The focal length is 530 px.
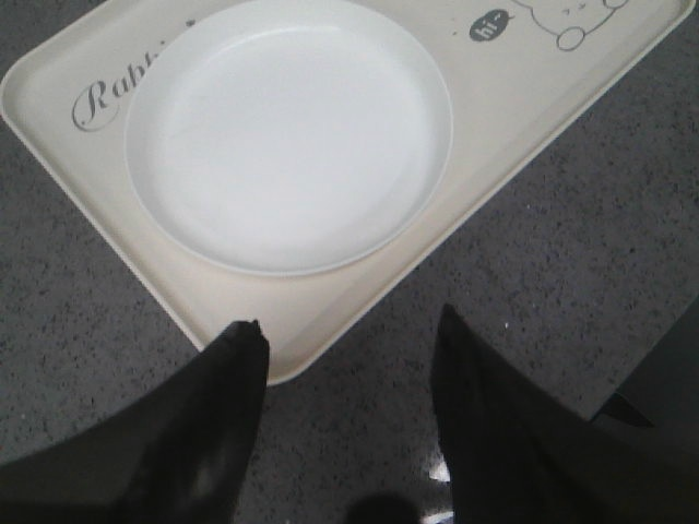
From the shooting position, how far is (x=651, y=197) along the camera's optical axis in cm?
29.8

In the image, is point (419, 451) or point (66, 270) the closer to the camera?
point (419, 451)

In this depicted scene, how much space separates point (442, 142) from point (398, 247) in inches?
2.51

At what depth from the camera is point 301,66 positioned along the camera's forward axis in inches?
13.23

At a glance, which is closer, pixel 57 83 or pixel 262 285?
pixel 262 285

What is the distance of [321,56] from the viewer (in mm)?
338

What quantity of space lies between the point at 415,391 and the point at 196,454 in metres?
0.197

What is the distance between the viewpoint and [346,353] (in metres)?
0.275

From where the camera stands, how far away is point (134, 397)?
27.2 centimetres

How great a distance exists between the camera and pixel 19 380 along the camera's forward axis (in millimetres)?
277

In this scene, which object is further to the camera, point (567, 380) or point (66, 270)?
point (66, 270)

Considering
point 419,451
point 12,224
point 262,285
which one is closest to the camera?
point 419,451

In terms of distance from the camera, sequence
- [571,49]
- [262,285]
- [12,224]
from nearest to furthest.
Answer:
[262,285]
[12,224]
[571,49]

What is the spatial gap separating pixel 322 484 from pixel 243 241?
12.9 cm

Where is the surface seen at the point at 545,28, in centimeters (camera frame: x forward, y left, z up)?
(34.1, -12.3, 13.2)

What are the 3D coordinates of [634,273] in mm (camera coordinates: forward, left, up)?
(283, -149, -19)

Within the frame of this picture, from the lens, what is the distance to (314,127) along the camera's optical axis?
320 millimetres

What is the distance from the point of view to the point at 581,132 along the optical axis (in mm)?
315

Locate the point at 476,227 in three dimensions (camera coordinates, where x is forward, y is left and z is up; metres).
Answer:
(0.297, -0.070, 0.006)

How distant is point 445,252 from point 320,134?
0.333ft

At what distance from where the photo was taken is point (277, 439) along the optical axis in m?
0.261

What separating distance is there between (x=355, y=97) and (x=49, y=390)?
0.231 meters

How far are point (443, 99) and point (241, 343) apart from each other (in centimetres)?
23.4
